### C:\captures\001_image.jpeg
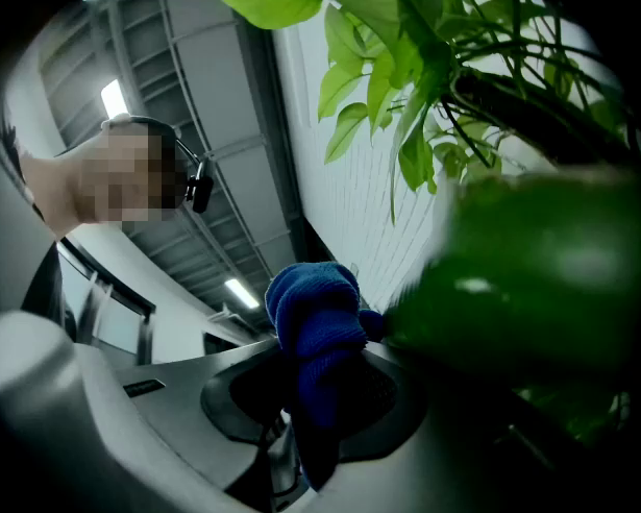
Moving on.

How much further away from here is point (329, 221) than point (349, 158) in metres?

0.72 m.

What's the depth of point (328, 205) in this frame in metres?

1.60 m.

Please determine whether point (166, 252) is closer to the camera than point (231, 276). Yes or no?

Yes.

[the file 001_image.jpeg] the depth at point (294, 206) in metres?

2.58 m.

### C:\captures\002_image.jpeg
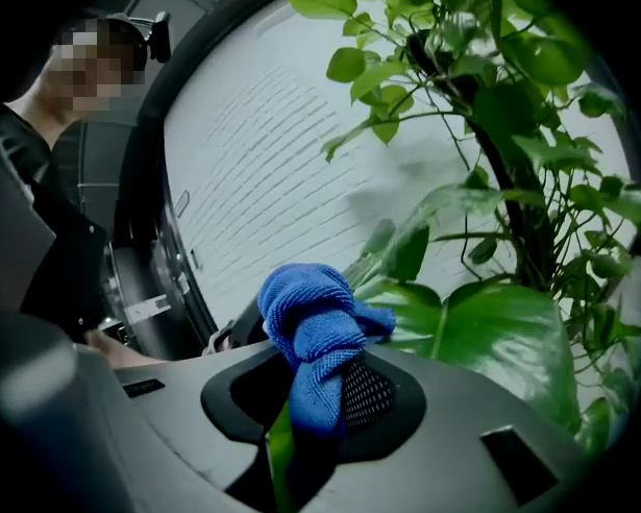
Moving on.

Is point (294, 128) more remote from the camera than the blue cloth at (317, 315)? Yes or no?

Yes.

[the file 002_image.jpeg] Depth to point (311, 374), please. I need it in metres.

0.07 m.

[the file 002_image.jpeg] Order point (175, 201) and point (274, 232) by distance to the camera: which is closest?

Point (274, 232).

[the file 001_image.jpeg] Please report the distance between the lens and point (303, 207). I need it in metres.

2.56 m.

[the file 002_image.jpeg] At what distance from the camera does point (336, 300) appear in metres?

0.08 m.

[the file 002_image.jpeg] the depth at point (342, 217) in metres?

0.62 m.

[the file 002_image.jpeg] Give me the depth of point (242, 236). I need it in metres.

0.82 m.

